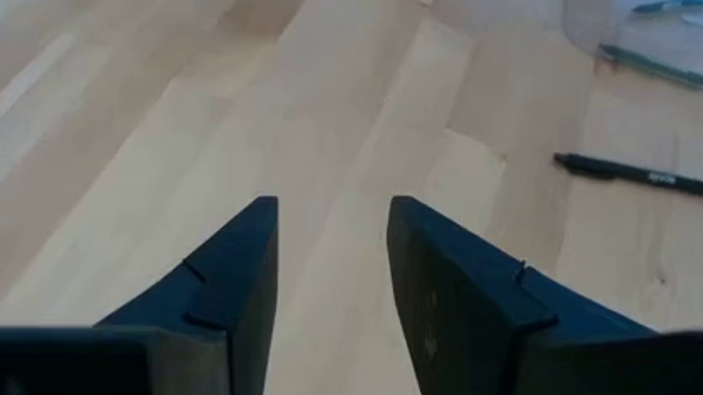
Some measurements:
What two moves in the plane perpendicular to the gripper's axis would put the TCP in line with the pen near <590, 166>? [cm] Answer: Right 20.3 cm, then down 9.4 cm
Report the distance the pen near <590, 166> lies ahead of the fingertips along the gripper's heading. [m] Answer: 0.252 m
